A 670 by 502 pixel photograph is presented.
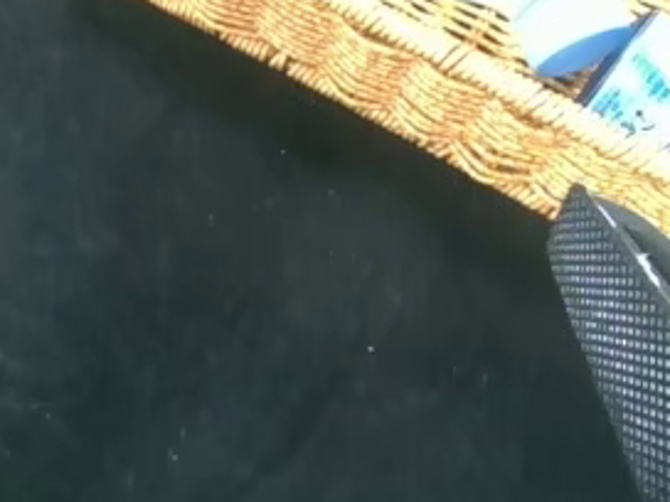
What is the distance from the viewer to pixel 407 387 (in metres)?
0.279

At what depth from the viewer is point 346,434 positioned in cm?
27.3

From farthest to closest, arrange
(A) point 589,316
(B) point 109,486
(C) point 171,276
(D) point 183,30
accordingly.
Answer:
(D) point 183,30, (C) point 171,276, (B) point 109,486, (A) point 589,316

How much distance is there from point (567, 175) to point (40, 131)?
7.39 inches

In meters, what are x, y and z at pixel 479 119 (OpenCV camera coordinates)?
(0.044, -0.042, 0.264)

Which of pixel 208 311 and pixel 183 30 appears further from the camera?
pixel 183 30

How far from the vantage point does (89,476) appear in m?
0.262

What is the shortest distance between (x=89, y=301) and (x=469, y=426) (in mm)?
137

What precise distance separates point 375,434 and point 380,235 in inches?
2.74

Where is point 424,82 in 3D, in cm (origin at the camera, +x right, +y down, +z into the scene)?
(2.7, -5.3, 26.1)

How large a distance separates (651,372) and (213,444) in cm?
18.9

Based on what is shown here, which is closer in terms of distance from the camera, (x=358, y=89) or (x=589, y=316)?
(x=589, y=316)

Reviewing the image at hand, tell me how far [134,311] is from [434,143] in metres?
0.122

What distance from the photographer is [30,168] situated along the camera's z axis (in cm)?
28.9

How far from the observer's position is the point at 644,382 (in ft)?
0.349

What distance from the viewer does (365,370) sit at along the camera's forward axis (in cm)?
28.0

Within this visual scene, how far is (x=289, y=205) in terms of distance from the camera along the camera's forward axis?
0.962 feet

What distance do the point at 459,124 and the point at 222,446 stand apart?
0.133 meters

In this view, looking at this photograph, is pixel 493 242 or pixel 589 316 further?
pixel 493 242

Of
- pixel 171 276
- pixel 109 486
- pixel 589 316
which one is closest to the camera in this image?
pixel 589 316

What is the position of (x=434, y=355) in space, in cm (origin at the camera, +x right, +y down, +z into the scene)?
(3.3, 3.6, 28.3)

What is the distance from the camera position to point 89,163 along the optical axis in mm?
291

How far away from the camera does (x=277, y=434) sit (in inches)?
10.69
